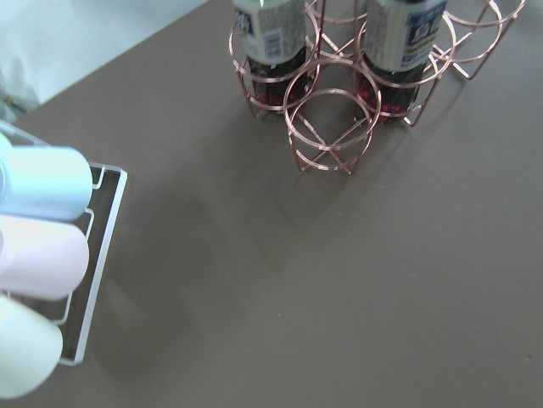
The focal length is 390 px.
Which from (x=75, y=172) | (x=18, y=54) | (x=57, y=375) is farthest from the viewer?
(x=18, y=54)

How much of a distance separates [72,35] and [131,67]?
8.66 inches

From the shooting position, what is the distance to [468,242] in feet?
1.38

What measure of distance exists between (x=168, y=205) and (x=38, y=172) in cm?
17.5

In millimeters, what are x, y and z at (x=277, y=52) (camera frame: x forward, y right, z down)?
(379, 6, -148)

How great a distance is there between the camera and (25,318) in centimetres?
30.3

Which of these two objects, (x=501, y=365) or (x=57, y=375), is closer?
(x=501, y=365)

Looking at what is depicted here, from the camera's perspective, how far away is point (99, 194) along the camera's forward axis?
0.48 meters

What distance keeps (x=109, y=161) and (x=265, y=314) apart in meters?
0.26

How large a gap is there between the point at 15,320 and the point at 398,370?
0.35 meters

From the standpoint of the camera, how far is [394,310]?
0.41 metres

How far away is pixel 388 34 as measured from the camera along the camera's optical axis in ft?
1.12

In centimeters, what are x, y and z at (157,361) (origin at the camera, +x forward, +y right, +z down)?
(43.3, -12.6, 17.0)

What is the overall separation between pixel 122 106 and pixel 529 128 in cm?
48.0

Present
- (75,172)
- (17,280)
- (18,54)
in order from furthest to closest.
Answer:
(18,54) → (75,172) → (17,280)

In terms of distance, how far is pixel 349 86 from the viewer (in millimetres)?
468

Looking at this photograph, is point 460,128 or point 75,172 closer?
point 75,172

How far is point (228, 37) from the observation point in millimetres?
498

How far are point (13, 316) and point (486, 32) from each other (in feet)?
1.82

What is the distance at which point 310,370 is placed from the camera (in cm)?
41.3

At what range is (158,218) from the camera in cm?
46.5

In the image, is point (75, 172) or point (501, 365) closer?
point (75, 172)

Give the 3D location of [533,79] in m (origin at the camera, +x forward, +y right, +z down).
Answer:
(0.446, 0.297, -0.144)
